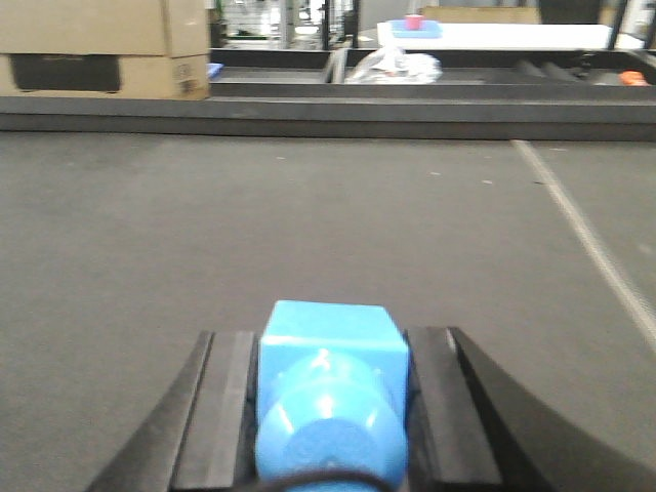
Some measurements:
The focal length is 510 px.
1. Which one's further back, the block at (x=330, y=409) or the surface at (x=423, y=99)?
a) the surface at (x=423, y=99)
b) the block at (x=330, y=409)
a
2. Which one's further back, the surface at (x=615, y=191) or the surface at (x=16, y=117)?
a) the surface at (x=16, y=117)
b) the surface at (x=615, y=191)
a
3. Which one's further back, the surface at (x=162, y=246) or the surface at (x=622, y=138)?
a) the surface at (x=622, y=138)
b) the surface at (x=162, y=246)
a
